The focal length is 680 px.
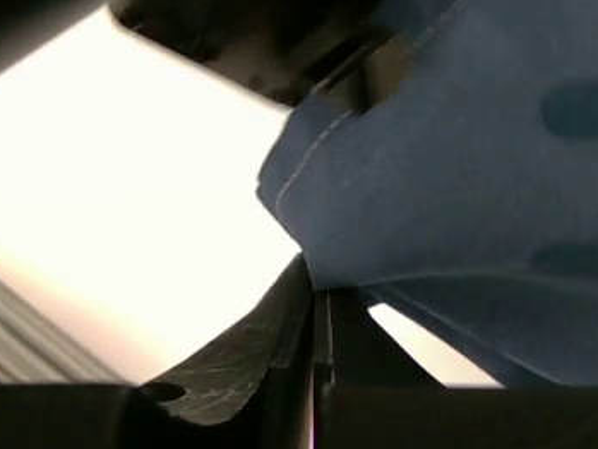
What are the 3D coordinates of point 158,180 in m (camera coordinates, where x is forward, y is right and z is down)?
(0.337, -0.069, -0.022)

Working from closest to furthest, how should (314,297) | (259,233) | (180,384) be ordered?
1. (180,384)
2. (314,297)
3. (259,233)

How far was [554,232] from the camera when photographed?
0.428 feet

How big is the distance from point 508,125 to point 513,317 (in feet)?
0.130

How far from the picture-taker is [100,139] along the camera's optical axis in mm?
349

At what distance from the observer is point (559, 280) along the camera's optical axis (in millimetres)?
132

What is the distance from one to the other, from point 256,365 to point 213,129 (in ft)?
0.783

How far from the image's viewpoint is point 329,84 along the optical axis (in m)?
0.094

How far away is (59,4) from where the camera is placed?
0.248 feet

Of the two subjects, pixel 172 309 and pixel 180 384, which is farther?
pixel 172 309

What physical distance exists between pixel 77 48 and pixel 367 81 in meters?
0.282

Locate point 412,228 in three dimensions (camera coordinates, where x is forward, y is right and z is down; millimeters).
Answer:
(132, 22, 1)

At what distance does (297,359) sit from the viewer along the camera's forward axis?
91mm

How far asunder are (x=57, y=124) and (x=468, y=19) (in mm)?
283

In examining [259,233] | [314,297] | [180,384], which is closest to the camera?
[180,384]

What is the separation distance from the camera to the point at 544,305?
5.32 inches

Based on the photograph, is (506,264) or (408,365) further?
(506,264)

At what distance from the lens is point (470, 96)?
5.16 inches

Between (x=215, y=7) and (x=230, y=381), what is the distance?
0.155ft

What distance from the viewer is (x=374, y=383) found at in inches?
3.08

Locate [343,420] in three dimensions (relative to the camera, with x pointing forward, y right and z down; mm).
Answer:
(33, 2, 10)

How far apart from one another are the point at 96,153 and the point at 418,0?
0.258 meters

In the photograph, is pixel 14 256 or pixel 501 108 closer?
pixel 501 108
